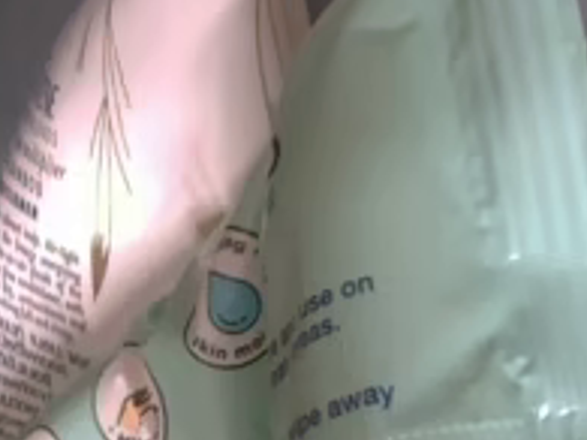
The camera sees the spot at pixel column 161, row 161 at a depth of 12.8 centimeters.
The camera sees the spot at pixel column 82, row 224 at a depth of 13.3 centimeters.
The camera sees the spot at pixel column 145, row 67 at a depth of 13.0 centimeters.
The camera sees the spot at pixel column 501, row 200 at a depth of 7.5 centimeters.
The camera sees the spot at pixel column 67, row 155 at a depth of 13.4 centimeters.
The camera sees the spot at pixel column 549, row 402 at a depth of 7.1 centimeters.
